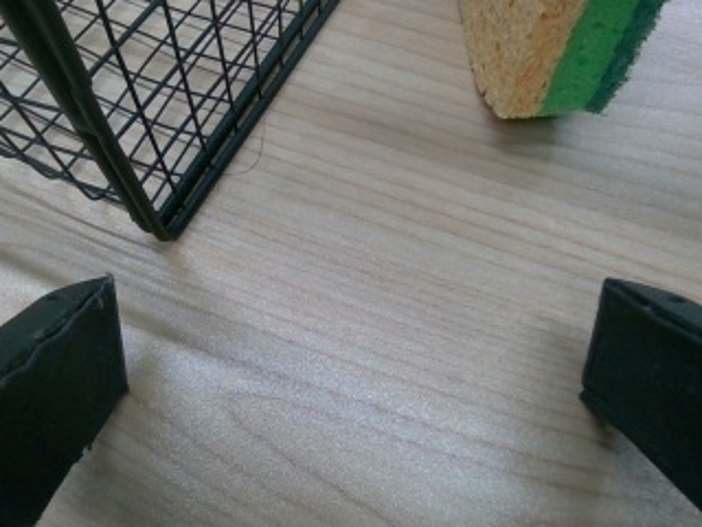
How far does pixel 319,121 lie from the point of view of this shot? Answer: approx. 4.9 inches
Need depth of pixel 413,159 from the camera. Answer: approx. 4.8 inches
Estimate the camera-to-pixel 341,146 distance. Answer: approx. 4.8 inches
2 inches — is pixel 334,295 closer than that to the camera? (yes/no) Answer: no
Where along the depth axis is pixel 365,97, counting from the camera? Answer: approx. 5.1 inches
